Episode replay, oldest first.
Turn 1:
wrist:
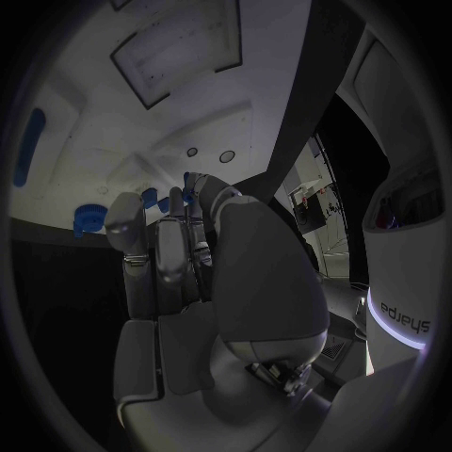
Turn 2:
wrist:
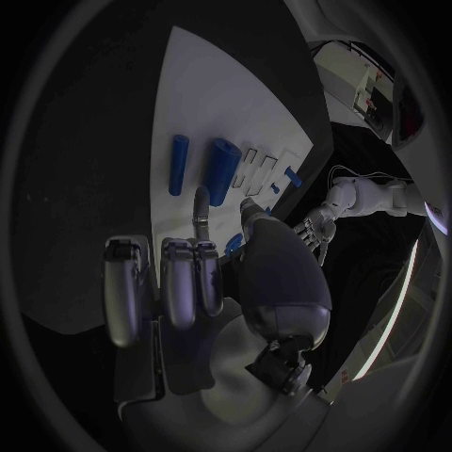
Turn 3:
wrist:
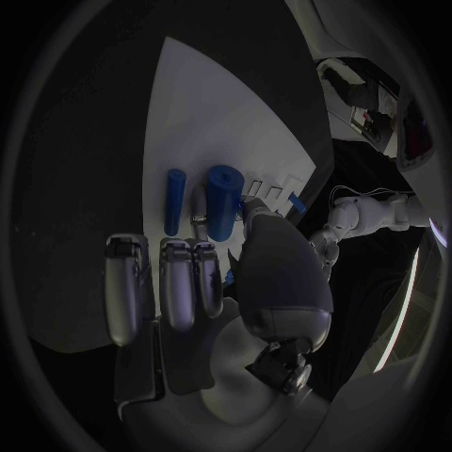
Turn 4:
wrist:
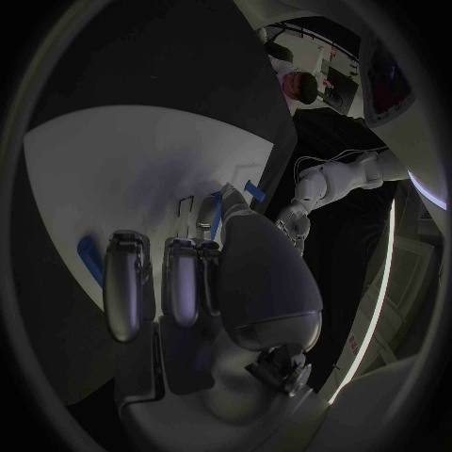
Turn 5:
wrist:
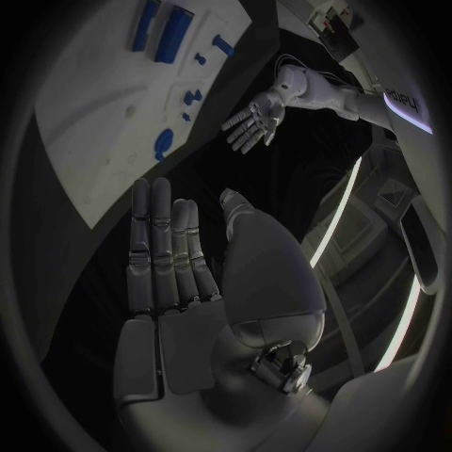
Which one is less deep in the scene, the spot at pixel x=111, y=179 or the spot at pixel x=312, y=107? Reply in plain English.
It looks like the spot at pixel x=111, y=179 is nearer.
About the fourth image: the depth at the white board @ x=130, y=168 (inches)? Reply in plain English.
2.8in from the camera.
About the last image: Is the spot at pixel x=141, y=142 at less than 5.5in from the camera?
Nope.
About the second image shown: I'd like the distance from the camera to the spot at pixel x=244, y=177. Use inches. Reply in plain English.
It's roughly 7.2in from the lens.
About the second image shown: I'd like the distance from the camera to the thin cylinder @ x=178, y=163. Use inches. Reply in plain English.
About 3.7in.
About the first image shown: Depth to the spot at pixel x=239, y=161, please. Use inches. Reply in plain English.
Maybe 7.2in.
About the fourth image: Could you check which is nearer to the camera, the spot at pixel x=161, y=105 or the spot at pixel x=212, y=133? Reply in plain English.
The nearer one is the spot at pixel x=161, y=105.
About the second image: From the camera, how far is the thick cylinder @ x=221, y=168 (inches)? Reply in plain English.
Estimated at 4.2in.
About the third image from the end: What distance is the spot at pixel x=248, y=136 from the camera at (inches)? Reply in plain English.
The depth is 4.0in.
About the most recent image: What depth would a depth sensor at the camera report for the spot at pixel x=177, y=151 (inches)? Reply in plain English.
It's about 15.7in away.
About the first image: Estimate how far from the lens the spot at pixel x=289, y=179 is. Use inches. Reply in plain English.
Close to 56.2in.
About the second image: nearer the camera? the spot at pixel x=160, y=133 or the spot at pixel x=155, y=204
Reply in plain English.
Should be the spot at pixel x=160, y=133.
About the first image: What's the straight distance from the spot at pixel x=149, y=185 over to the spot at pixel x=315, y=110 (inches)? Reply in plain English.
Looks like 9.7in.
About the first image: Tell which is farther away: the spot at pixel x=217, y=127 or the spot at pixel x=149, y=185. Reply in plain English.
Probably the spot at pixel x=149, y=185.
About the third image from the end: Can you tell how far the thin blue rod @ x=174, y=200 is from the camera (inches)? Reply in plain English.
I'd estimate 3.4in.
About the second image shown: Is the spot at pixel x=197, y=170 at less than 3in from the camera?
Nope.
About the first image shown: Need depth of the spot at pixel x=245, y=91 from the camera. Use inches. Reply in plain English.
The spot at pixel x=245, y=91 sits about 3.3in away.
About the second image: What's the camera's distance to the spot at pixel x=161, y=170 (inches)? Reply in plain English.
Roughly 4.0in from the viewpoint.
